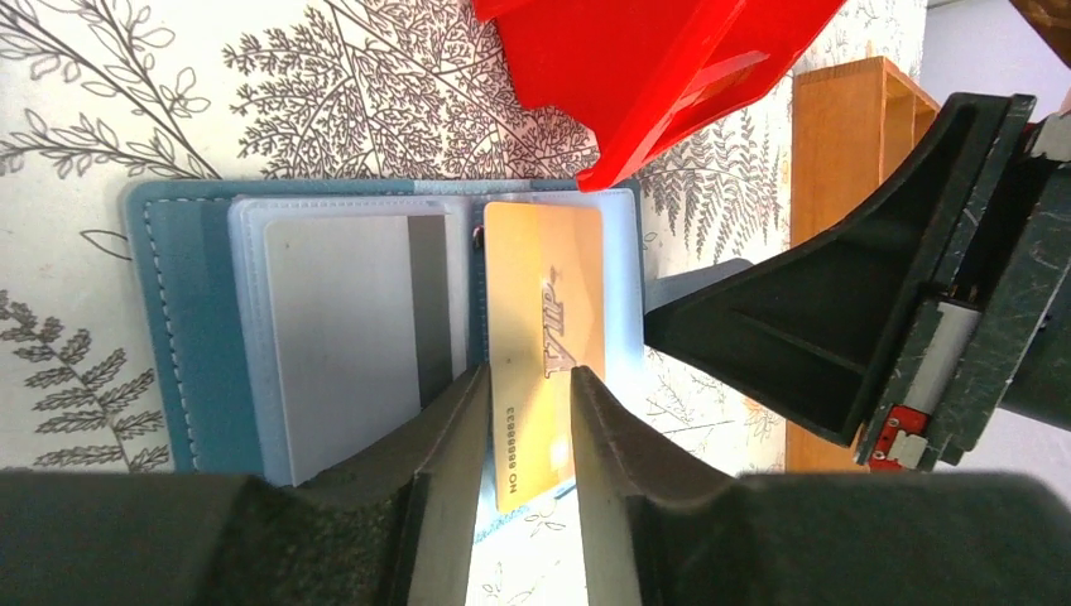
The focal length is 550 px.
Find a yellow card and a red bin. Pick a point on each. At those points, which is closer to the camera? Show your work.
Yellow card: at (541, 239), depth ≈ 15.7 cm
Red bin: at (648, 66), depth ≈ 12.4 cm
Compare the depths: 12.4 < 15.7
Answer: red bin
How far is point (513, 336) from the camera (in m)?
0.151
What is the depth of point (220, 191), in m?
0.103
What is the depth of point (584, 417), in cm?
10.8
